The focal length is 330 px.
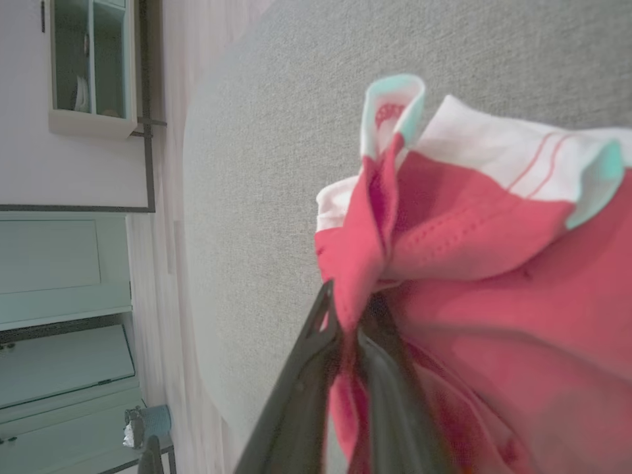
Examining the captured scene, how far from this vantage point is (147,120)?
1828 mm

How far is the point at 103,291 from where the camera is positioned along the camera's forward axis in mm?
2947

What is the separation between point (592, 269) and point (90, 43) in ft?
7.213

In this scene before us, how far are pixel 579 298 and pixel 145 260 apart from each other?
109.13 inches

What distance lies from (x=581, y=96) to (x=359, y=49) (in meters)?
0.123

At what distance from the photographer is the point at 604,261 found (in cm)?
7.4

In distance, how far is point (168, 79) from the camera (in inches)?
70.41

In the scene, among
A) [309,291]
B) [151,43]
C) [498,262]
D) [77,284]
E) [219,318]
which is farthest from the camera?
[77,284]

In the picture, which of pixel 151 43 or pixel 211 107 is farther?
pixel 151 43

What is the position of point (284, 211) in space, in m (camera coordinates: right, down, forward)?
(-0.024, -0.019, 0.249)

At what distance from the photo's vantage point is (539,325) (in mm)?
79

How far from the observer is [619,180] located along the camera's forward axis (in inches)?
2.99

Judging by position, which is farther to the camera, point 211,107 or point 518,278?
point 211,107

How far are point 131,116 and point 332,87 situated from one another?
75.35 inches

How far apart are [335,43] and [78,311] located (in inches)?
133.45

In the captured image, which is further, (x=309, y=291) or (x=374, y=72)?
(x=309, y=291)

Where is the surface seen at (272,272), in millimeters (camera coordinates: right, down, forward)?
(-35, 29, 267)

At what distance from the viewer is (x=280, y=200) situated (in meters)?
0.252

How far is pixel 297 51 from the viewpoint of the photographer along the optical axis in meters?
0.242

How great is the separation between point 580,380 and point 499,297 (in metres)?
0.030

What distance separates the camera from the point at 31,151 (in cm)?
178.9

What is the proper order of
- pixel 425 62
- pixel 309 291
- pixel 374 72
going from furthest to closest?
pixel 309 291 > pixel 374 72 > pixel 425 62

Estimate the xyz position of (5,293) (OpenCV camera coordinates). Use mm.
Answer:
(-2249, 409, 2436)
